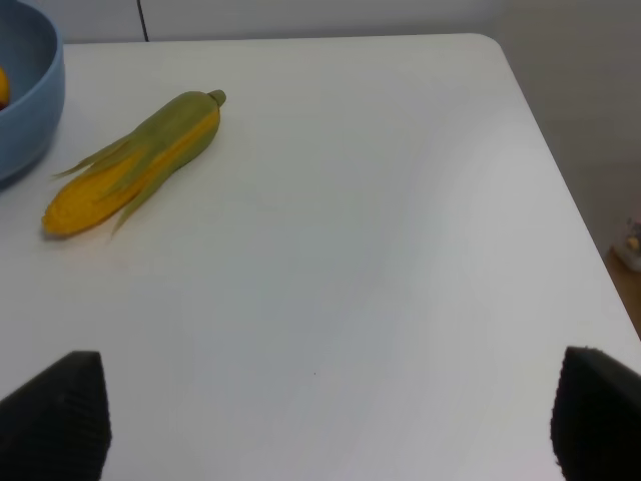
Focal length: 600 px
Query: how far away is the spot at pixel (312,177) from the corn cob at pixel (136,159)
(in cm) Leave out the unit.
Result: 14.9
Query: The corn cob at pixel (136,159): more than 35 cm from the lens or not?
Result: Yes.
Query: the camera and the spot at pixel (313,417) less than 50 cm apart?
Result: Yes.
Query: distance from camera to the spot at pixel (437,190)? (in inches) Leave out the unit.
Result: 20.6
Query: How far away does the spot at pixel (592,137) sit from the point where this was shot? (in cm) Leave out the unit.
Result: 83.6
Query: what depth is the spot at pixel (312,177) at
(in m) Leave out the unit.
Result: 0.532
